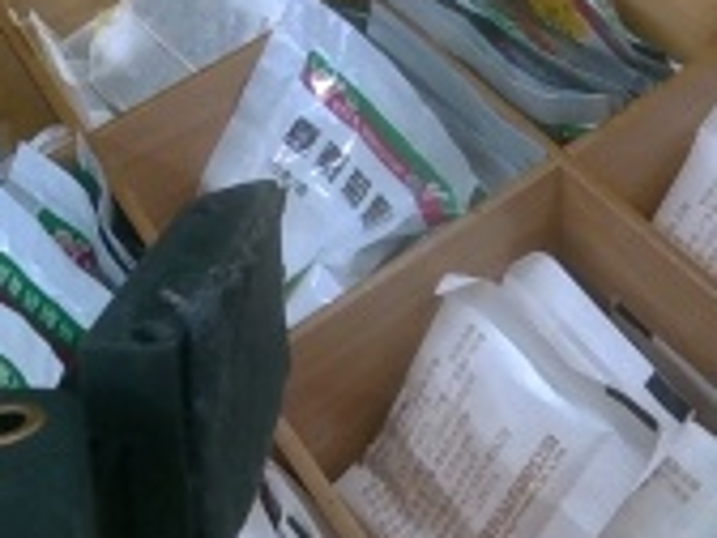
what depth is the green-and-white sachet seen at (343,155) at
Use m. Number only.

0.196

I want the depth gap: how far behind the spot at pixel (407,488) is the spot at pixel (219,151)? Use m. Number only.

0.032

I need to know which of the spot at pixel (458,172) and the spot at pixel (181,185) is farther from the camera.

spot at pixel (181,185)

